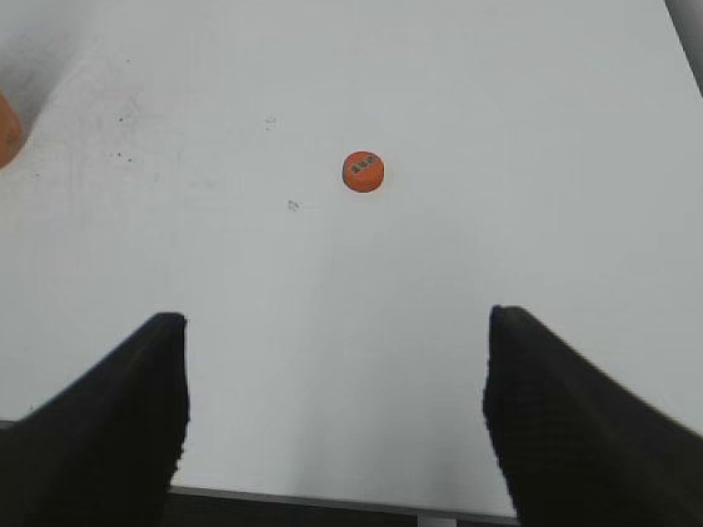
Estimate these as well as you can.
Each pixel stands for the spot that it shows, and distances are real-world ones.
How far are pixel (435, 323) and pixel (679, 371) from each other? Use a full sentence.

The actual distance between pixel (435, 323) and pixel (679, 371) is close to 14.0 cm.

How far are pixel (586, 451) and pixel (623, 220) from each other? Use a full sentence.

The actual distance between pixel (586, 451) and pixel (623, 220) is close to 37.4 cm.

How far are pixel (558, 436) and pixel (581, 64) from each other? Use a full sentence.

The actual distance between pixel (558, 436) and pixel (581, 64) is close to 48.4 cm.

